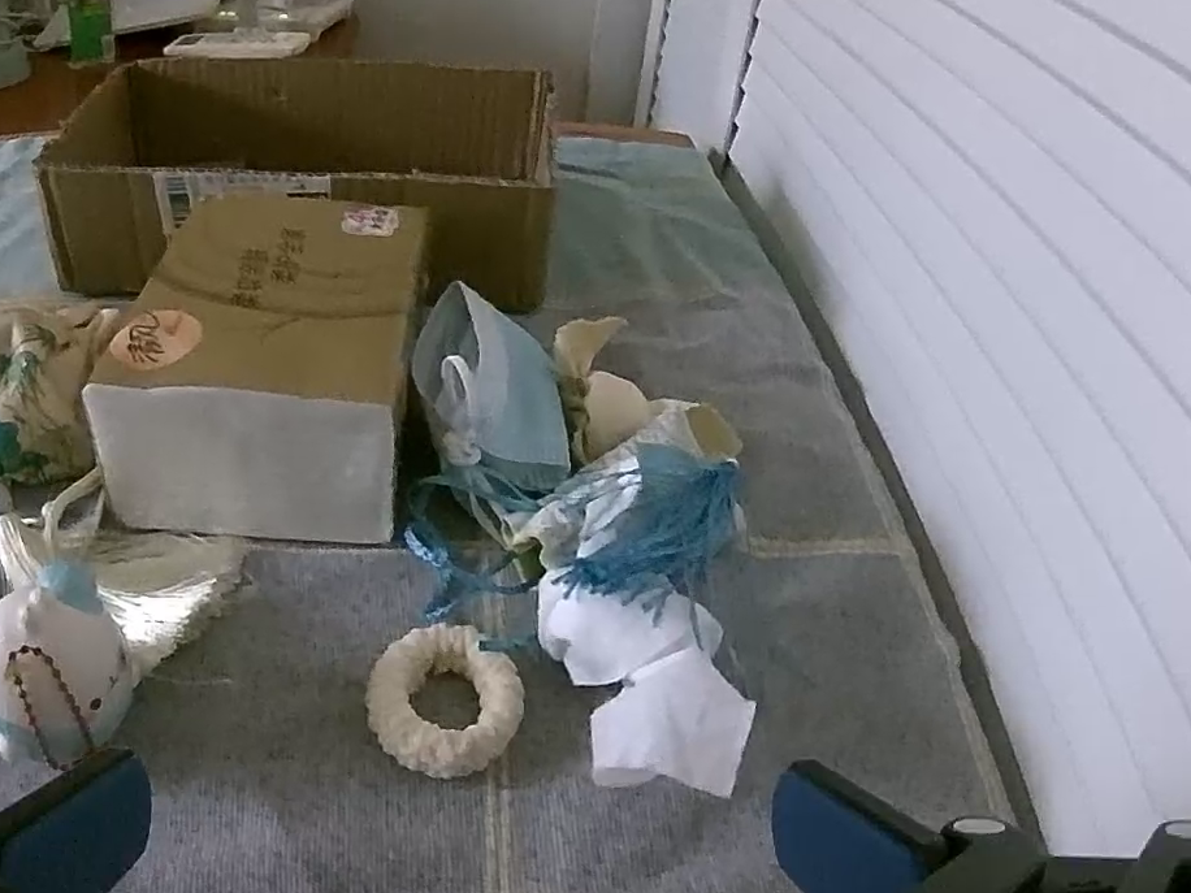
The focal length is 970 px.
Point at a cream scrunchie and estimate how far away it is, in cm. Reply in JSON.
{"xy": [444, 753], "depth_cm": 24.6}
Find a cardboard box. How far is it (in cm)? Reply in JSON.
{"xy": [458, 143], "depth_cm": 48.1}
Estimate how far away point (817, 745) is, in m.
0.26
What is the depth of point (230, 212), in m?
0.35
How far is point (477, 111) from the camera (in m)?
0.47
